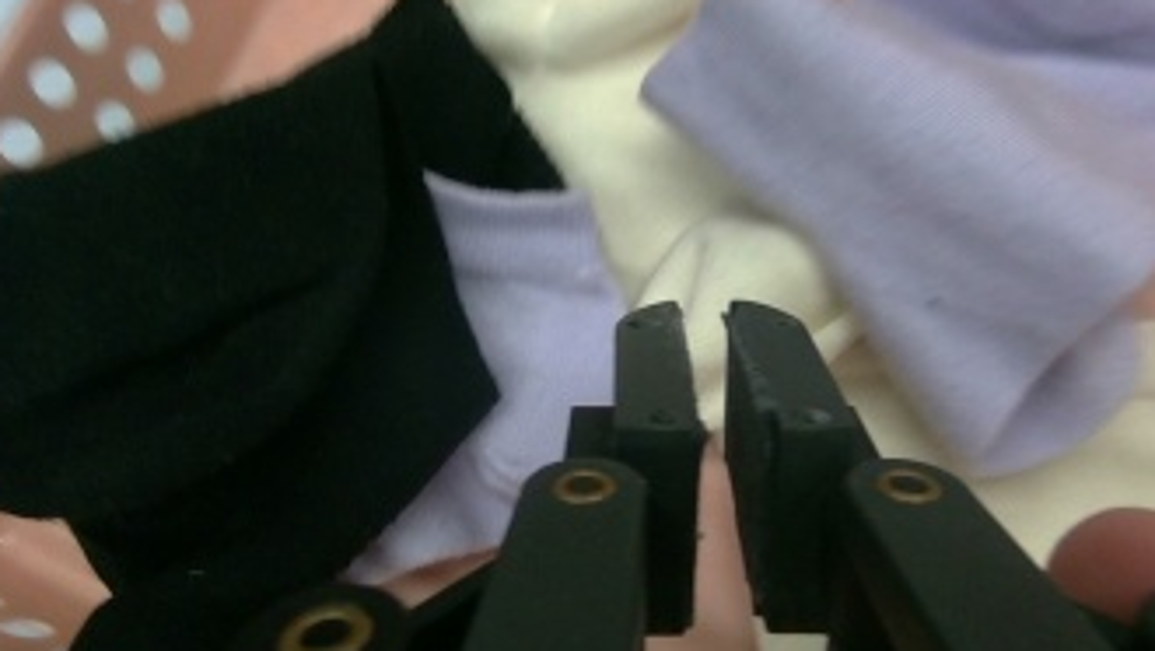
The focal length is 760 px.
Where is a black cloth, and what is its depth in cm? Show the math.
Position in the image: (225, 390)
Endpoints: (151, 131), (351, 559)
Size in pixels = √((351 - 151)² + (559 - 131)²) = 472 px
Actual size ≈ 8.4 cm
Distance = focal length · actual size / size in pixels = 760 · 8.4 / 472 = 13.5 cm
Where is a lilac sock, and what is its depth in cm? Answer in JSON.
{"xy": [992, 190], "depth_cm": 11.1}
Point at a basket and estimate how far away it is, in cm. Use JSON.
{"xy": [187, 1], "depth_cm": 18.6}
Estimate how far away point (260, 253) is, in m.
0.131
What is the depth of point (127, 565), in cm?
12.9
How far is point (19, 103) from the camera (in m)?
0.160
